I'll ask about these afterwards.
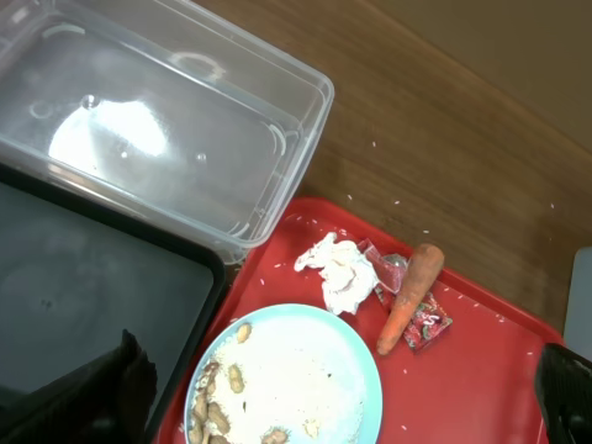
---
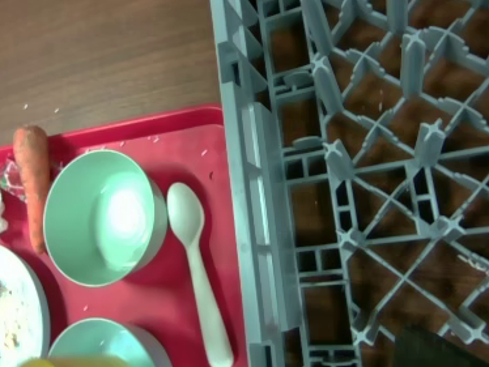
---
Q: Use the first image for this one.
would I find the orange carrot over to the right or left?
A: Right.
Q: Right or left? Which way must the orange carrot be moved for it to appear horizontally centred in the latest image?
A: Right.
